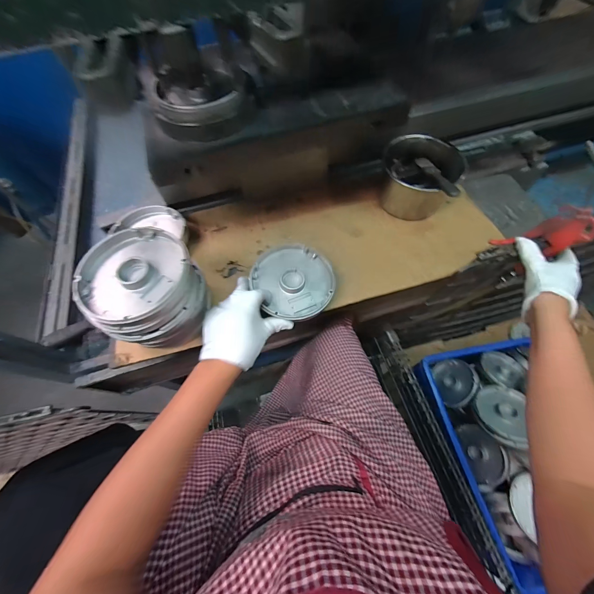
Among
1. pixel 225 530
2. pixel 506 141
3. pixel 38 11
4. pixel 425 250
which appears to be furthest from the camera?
pixel 506 141

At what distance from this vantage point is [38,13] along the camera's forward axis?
19.2 centimetres

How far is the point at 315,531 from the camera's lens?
0.200 m

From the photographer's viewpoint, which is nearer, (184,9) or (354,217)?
(184,9)

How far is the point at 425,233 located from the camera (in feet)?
1.729

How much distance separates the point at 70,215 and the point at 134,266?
56.4 centimetres

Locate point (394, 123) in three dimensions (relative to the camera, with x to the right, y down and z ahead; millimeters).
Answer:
(160, -285, 437)

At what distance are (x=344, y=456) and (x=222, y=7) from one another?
1.713 feet

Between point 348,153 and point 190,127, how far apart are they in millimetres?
328

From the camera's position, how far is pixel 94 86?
0.638ft

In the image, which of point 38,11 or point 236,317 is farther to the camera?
point 236,317

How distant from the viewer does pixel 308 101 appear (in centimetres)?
43.2

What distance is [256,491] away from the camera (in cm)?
37.9

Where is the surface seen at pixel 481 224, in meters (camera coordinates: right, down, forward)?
(0.355, -0.139, 0.511)

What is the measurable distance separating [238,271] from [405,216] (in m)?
0.355

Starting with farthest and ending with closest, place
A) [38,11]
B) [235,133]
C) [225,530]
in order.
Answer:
[235,133] → [225,530] → [38,11]

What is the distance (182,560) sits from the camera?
1.005 feet

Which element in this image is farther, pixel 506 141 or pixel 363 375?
pixel 506 141

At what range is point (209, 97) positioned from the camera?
1.367 feet

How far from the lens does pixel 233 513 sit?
0.365 meters

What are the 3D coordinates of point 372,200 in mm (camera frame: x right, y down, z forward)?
(160, -206, 566)

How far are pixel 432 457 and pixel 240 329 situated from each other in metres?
0.721

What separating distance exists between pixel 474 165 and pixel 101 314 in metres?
0.772
